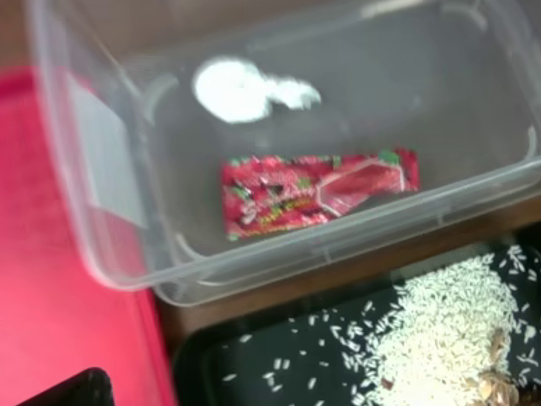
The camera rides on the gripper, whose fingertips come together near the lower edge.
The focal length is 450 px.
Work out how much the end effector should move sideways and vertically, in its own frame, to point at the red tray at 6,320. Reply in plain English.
Aligning the claw with the red tray at 6,320 in the gripper's frame takes 219 mm left and 112 mm down.
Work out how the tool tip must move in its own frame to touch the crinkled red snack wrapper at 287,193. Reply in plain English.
Measured from the fingertips in the gripper's frame, the crinkled red snack wrapper at 287,193 lies 31 mm left, 40 mm down and 227 mm forward.
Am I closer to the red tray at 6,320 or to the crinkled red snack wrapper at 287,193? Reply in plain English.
Given the red tray at 6,320 and the crinkled red snack wrapper at 287,193, the closer one to the gripper is the crinkled red snack wrapper.
